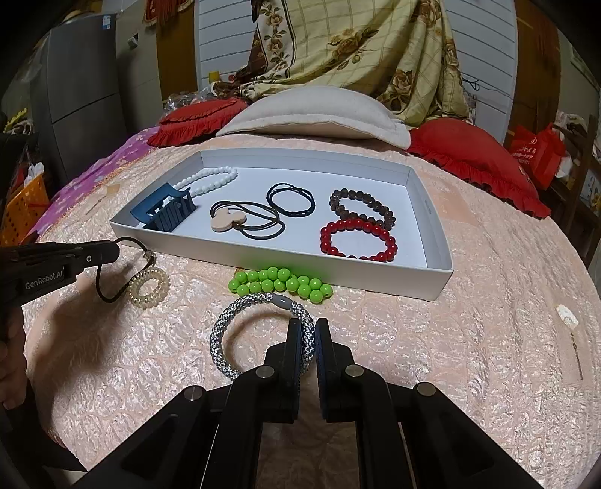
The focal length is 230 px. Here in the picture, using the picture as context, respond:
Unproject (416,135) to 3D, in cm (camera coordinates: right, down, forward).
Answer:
(27.3, -31.5, 44.3)

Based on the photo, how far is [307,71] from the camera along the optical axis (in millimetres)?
733

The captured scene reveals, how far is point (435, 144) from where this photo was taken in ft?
1.270

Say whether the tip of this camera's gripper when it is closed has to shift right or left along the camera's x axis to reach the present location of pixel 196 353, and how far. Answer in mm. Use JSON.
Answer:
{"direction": "left", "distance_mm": 70}

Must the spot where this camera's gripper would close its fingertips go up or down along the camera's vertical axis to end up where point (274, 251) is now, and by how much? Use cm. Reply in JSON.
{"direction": "up", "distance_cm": 4.7}

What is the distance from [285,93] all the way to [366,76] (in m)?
0.449

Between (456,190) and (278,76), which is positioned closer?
(456,190)

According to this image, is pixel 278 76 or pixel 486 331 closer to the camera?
pixel 486 331

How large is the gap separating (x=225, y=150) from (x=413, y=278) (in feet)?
1.061

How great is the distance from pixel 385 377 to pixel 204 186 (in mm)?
288

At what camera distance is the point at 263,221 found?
0.224m

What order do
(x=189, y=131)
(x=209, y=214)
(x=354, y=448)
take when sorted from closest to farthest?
(x=354, y=448) → (x=209, y=214) → (x=189, y=131)

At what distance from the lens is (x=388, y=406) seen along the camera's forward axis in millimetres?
57

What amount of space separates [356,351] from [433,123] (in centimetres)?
58.4

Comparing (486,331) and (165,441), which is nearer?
(165,441)

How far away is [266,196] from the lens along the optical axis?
25.4 centimetres

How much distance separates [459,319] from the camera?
14.6 centimetres

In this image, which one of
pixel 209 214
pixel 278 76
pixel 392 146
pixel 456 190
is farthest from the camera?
pixel 278 76

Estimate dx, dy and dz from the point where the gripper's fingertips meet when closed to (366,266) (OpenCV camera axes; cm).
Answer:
(4.1, -3.7, 1.9)

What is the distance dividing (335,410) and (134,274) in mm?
209

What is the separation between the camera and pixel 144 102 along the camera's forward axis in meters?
1.073

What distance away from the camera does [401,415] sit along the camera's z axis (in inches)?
2.38

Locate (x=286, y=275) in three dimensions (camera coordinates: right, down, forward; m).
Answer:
(-0.011, 0.006, 0.162)

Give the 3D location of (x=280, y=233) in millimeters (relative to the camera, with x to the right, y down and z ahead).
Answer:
(-21, -31, 211)

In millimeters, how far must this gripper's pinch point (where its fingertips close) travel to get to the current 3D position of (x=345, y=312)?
39

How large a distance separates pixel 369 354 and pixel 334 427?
5.0 centimetres

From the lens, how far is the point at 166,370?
0.121m
